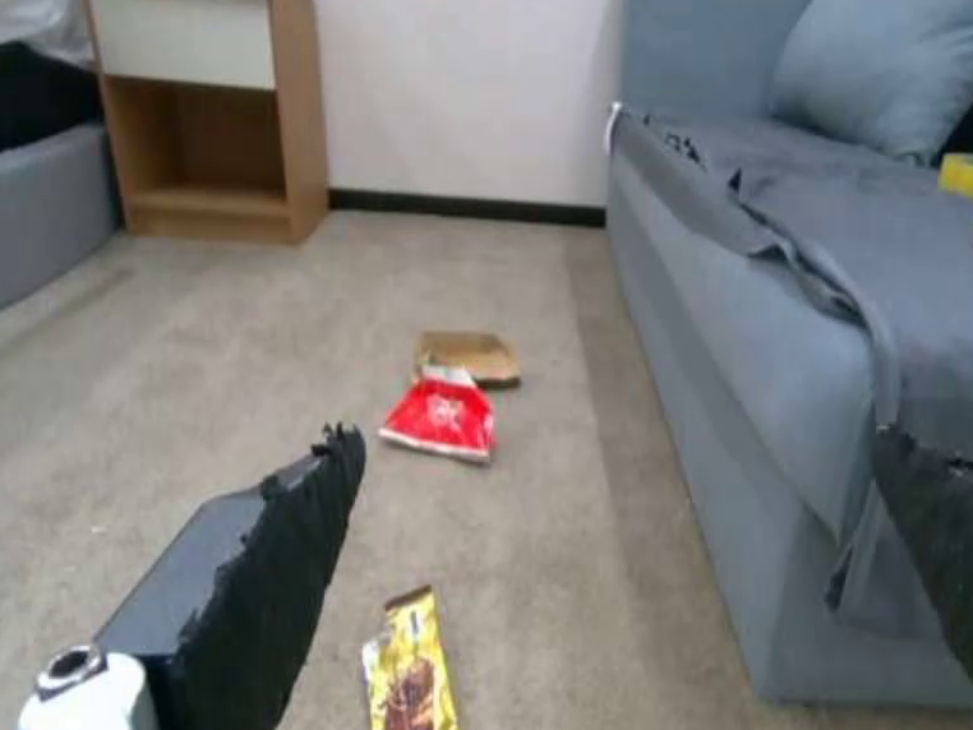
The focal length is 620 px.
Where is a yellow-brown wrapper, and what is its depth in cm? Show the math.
Position in the image: (416, 693)
Edge pixels: (366, 707), (452, 694)
Size in the image = √((452 - 366)² + (707 - 694)²) = 87 px
Real size ≈ 7.7 cm
Distance from the camera = focal length · real size / size in the image = 620 · 7.7 / 87 = 54.9 cm
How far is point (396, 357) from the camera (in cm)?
112.9
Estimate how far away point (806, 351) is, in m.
0.501
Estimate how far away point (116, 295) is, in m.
1.234
